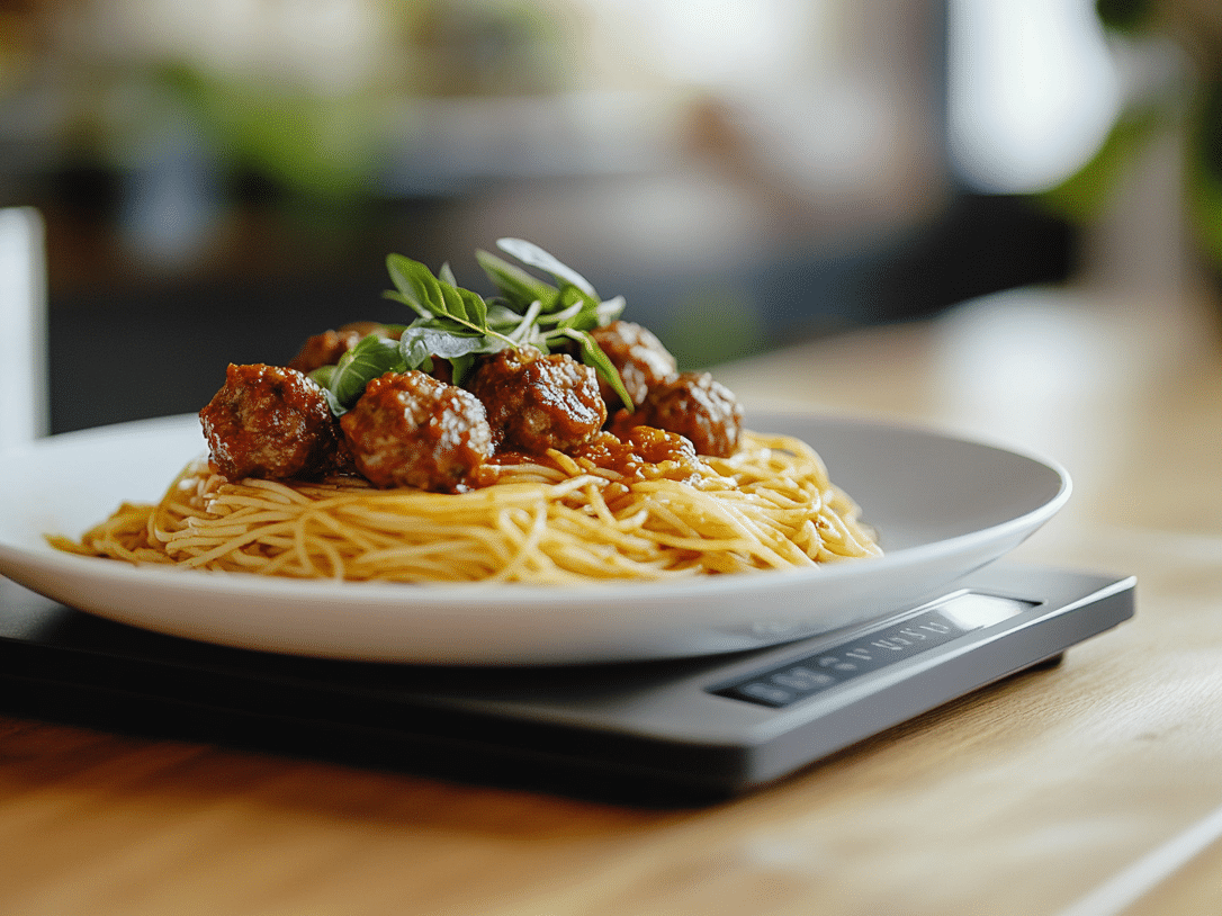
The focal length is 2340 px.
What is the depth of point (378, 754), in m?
0.50
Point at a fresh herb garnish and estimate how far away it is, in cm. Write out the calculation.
Pixel: (478, 320)
Edges: (311, 375), (622, 299)
Size in pixels = sqrt((622 - 311)**2 + (375 - 299)**2) = 320 px
Actual size ~ 8.2 cm
Distance from the camera = focal length * actual size / size in pixels = 2340 * 8.2 / 320 = 60.0 cm
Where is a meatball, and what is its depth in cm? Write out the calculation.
Pixel: (418, 432)
Edges: (340, 420), (493, 447)
Size in pixels = sqrt((493 - 340)**2 + (447 - 420)**2) = 155 px
Actual size ~ 3.7 cm
Distance from the camera = focal length * actual size / size in pixels = 2340 * 3.7 / 155 = 55.9 cm
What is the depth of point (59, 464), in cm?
65.2
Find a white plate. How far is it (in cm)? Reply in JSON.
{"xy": [499, 625], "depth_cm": 47.0}
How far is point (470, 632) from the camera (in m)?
0.47
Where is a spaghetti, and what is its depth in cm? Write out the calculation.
Pixel: (504, 524)
Edges: (52, 538), (857, 511)
Size in pixels = sqrt((857 - 52)**2 + (538 - 511)**2) = 805 px
Actual size ~ 20.4 cm
Distance from the camera = focal length * actual size / size in pixels = 2340 * 20.4 / 805 = 59.3 cm
